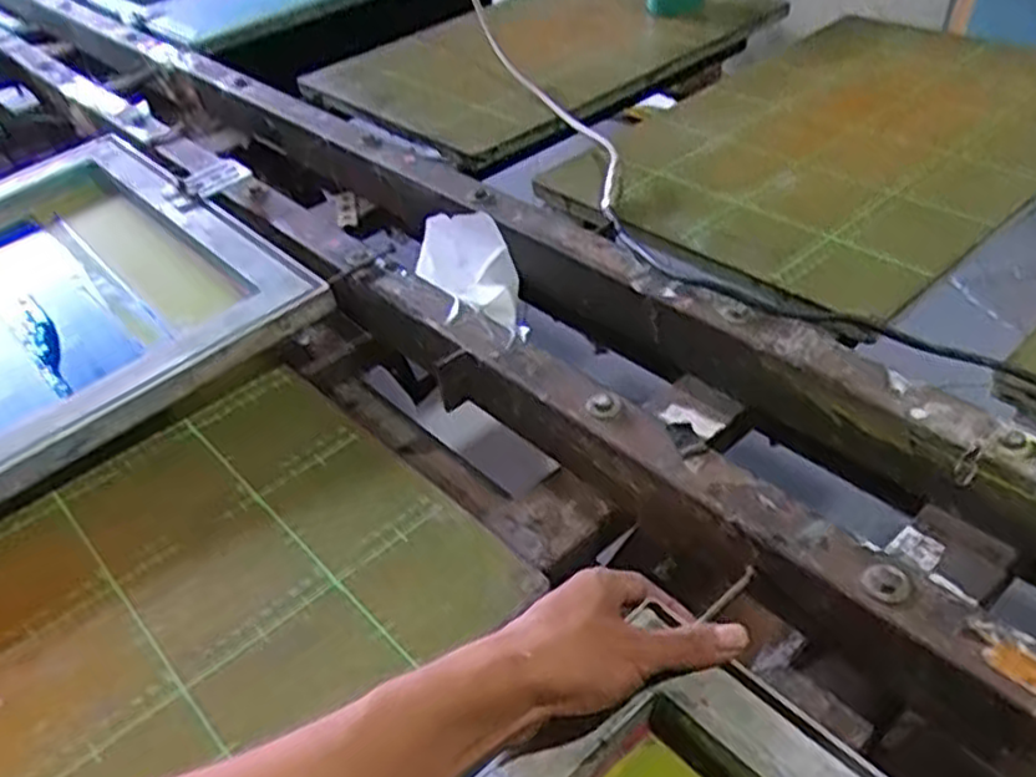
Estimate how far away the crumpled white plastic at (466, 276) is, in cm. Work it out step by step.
Edge pixels: (429, 217), (524, 341)
Actual size ≈ 14.7 cm
Size in the image = √((524 - 429)² + (341 - 217)²) = 156 px
Focal length ≈ 860 px
Distance = focal length · actual size / size in the image = 860 · 14.7 / 156 = 81.0 cm
